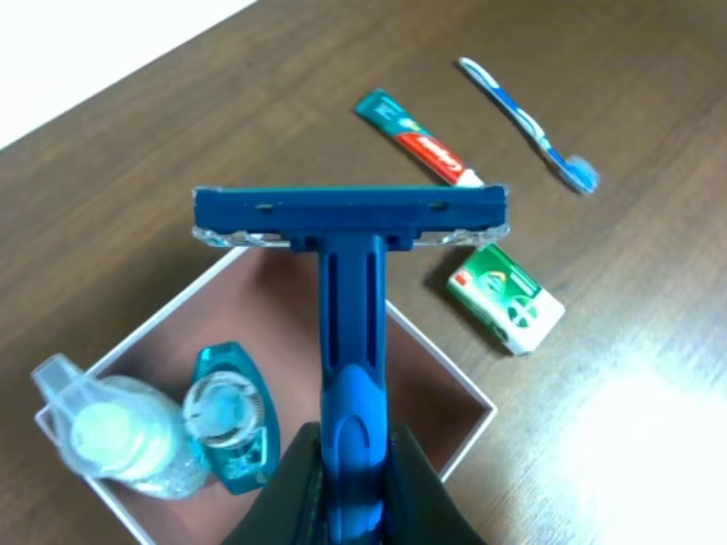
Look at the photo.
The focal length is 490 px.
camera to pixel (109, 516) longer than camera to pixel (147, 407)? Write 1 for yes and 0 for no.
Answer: 1
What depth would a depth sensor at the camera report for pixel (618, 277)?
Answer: 461 mm
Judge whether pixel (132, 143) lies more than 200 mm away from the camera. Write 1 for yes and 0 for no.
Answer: 1
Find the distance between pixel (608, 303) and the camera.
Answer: 450 mm
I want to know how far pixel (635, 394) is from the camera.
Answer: 424 mm
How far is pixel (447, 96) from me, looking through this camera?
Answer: 504 mm
